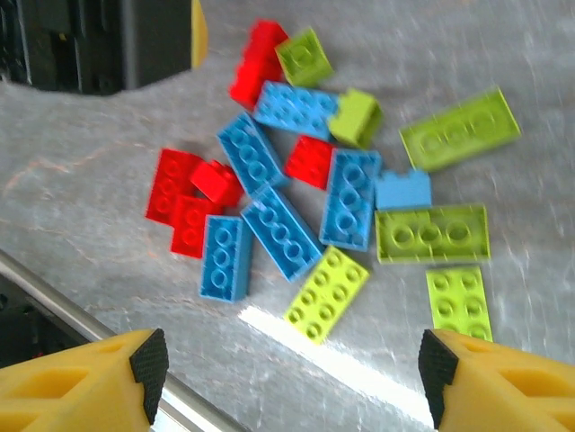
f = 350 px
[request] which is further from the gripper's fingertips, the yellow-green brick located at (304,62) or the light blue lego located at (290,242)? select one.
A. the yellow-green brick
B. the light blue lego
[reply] A
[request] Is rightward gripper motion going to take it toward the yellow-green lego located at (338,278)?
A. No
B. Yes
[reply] B
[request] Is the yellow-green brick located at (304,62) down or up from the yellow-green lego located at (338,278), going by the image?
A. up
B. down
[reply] A
